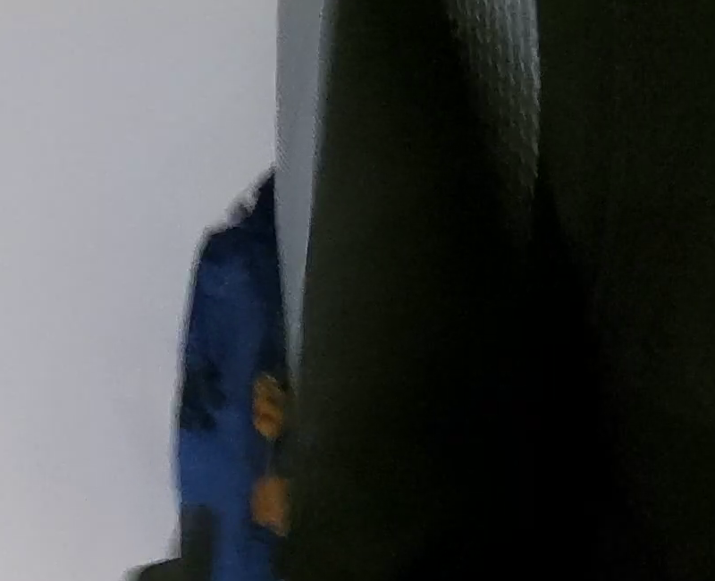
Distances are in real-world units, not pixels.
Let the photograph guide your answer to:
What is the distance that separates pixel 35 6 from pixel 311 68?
29.1 centimetres

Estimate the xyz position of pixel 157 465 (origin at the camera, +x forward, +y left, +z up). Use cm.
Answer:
(55.8, 21.9, -19.1)

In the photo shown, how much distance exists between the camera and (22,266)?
0.46 metres

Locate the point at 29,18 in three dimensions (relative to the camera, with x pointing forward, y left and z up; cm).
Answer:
(39.6, 28.2, 26.6)

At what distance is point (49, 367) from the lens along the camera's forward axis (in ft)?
1.62

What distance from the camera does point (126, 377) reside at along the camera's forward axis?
0.52 m

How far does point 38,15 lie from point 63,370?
357mm

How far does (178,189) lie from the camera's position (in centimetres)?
48.7

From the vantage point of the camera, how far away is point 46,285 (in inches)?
18.54

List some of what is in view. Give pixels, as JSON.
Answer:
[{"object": "black pants", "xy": [671, 307]}]

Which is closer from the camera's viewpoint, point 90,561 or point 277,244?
point 277,244

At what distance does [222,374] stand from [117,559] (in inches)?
13.20

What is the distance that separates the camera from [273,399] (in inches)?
18.43

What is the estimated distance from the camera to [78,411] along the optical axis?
51.4 centimetres

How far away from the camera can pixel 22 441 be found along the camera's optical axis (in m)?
0.50

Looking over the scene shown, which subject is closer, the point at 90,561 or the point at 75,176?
the point at 75,176

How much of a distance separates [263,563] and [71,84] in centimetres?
50.7
